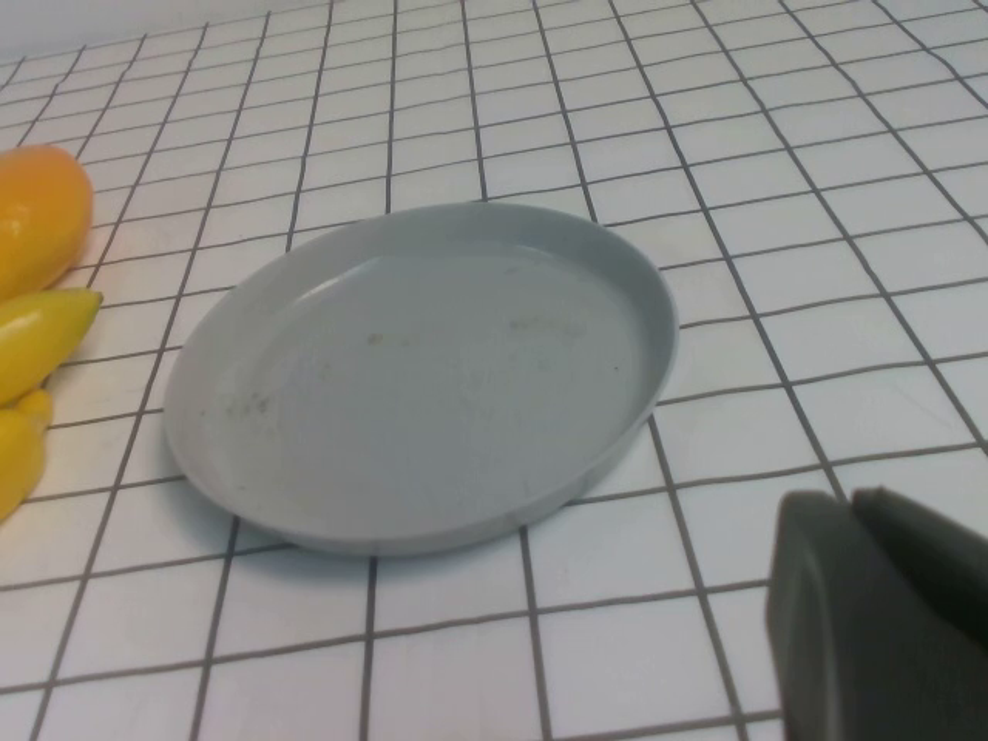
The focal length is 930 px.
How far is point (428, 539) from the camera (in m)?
0.28
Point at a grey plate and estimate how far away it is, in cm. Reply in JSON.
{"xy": [419, 378], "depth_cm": 35.8}
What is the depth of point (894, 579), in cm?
9.2
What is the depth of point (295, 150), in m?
0.53
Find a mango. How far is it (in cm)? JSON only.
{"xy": [34, 216], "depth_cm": 42.2}
